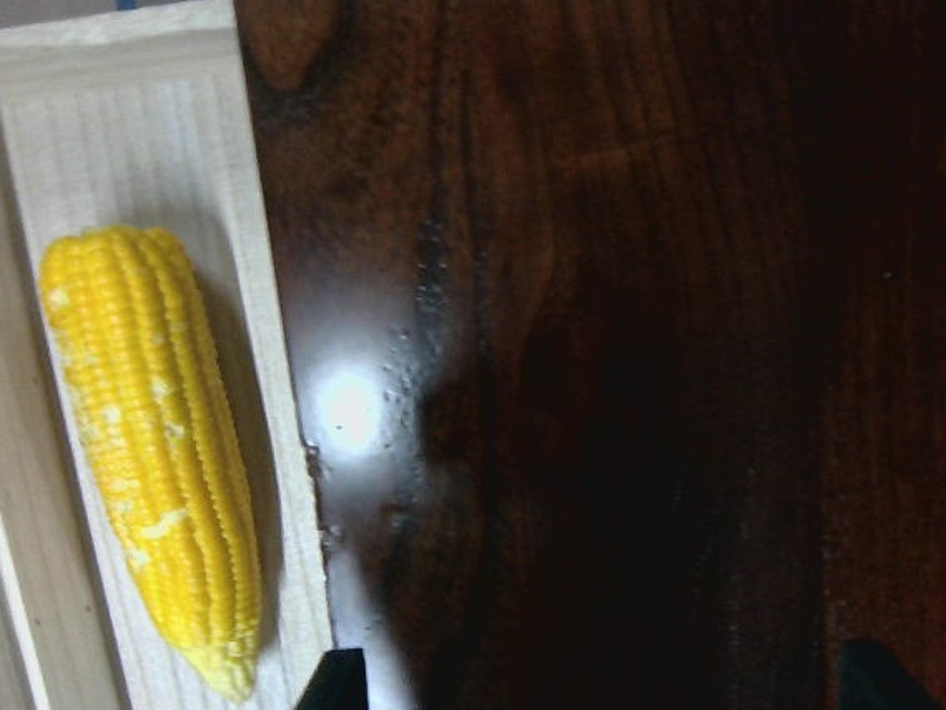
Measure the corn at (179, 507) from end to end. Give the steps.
Actual size ≈ 18.2 cm
Edge pixels: (102, 230), (233, 698)
Size in the image = √((233 - 102)² + (698 - 230)²) = 486 px
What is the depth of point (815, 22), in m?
0.200
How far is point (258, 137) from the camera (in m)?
0.200
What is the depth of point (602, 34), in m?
0.199
